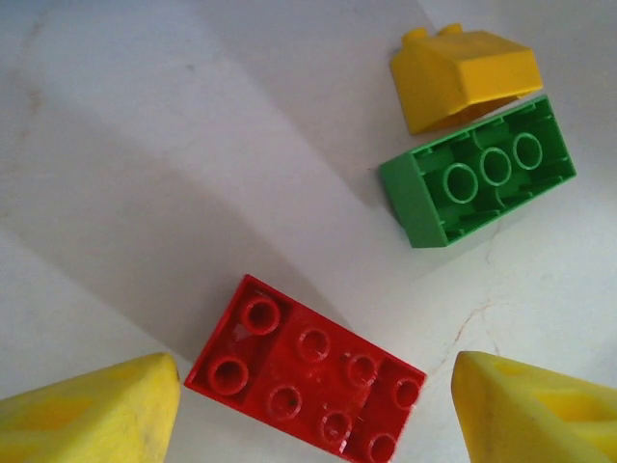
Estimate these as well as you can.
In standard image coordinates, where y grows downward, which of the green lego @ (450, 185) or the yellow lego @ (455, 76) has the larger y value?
The green lego.
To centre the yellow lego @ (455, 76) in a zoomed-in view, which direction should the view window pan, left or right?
Right.
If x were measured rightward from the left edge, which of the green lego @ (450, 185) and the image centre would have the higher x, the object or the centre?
The object.
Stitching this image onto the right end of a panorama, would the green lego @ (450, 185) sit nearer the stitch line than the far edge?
No.
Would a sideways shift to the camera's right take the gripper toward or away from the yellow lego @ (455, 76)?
Toward.
